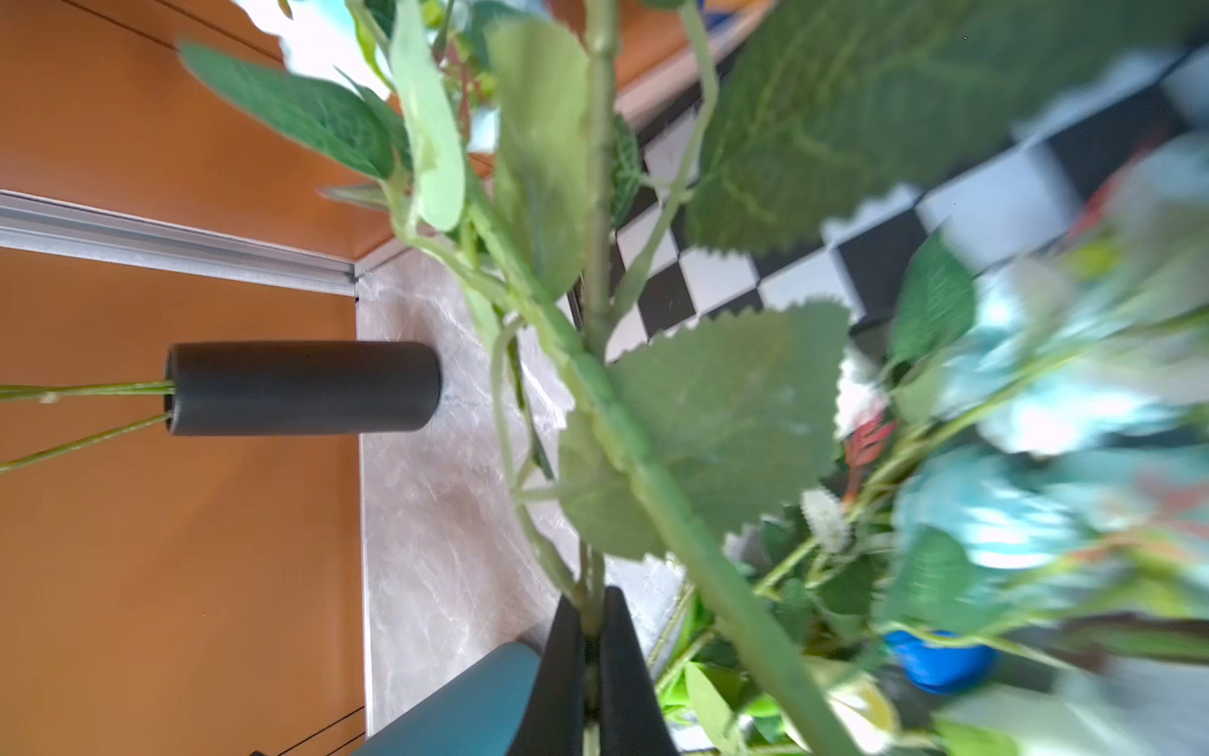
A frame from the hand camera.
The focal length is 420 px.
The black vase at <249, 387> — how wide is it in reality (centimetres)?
About 8.0 cm across.
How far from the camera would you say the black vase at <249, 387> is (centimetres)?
Maybe 34.6 cm.
